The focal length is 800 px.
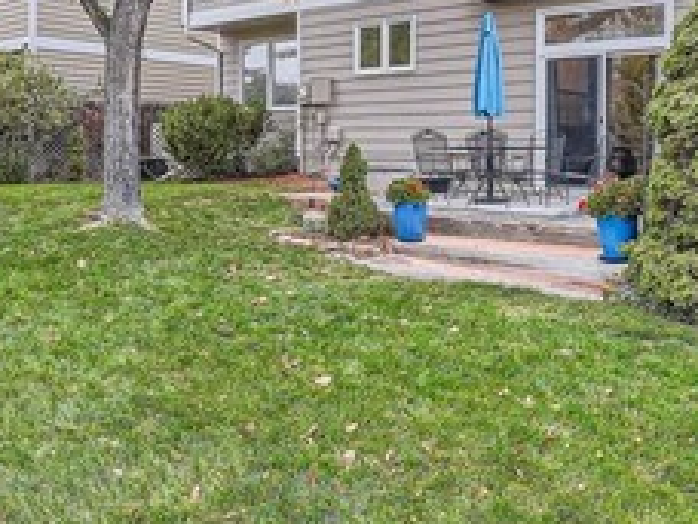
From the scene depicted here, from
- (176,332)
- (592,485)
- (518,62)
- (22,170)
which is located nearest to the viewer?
(592,485)

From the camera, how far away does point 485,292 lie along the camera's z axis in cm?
592

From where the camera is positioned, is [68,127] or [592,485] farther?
[68,127]

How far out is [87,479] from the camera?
3372mm

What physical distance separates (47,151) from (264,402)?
12643 millimetres

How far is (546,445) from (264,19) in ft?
38.7

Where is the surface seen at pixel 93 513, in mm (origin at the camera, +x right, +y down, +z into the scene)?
(-971, 906, 3131)

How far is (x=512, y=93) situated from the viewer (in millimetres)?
10877

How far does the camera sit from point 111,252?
6698 mm

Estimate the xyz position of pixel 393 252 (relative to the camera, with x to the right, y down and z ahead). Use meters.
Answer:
(0.39, -0.15, 7.62)

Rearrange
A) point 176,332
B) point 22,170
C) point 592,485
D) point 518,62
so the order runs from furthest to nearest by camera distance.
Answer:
point 22,170
point 518,62
point 176,332
point 592,485

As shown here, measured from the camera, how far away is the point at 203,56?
21.0 metres

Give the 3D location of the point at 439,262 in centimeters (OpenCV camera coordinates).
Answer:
(78, -6, 730)

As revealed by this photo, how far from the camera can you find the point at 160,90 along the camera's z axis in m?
20.2

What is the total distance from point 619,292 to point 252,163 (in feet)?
29.9

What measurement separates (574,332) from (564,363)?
0.49m

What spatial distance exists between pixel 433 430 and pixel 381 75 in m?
9.15

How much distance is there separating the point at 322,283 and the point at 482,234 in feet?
9.82

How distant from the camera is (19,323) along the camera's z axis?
509 centimetres

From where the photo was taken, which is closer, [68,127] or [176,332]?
[176,332]

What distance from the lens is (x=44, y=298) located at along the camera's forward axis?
555cm

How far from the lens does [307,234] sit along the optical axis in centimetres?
817
